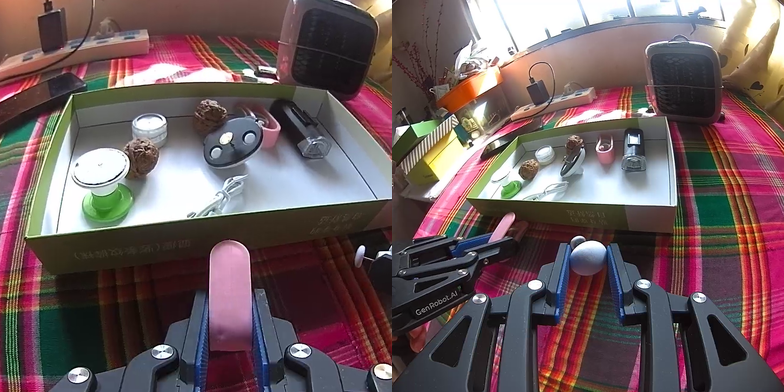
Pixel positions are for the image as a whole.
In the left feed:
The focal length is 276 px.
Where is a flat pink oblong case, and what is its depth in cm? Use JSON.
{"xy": [230, 295], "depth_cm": 10.9}
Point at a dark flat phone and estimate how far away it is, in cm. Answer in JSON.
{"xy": [19, 112], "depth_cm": 20.3}
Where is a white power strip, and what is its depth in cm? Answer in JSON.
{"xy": [76, 57], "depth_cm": 30.0}
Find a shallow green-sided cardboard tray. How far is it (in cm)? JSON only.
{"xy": [122, 253], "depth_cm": 12.9}
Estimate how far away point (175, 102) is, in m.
0.217
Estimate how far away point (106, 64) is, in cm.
30.4
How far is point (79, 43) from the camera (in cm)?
29.9
